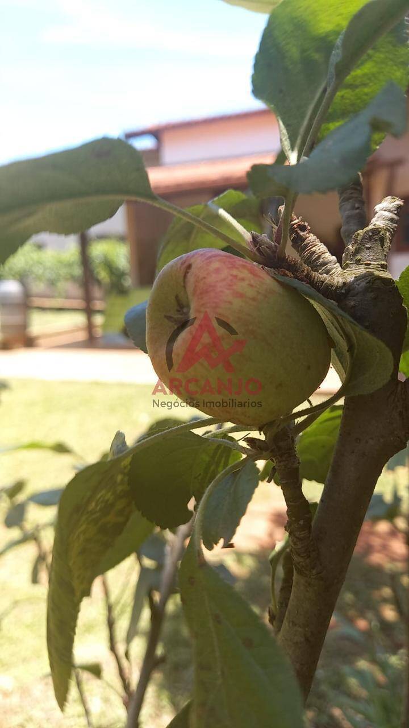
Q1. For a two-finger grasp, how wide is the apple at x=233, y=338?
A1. ~2.5 in.

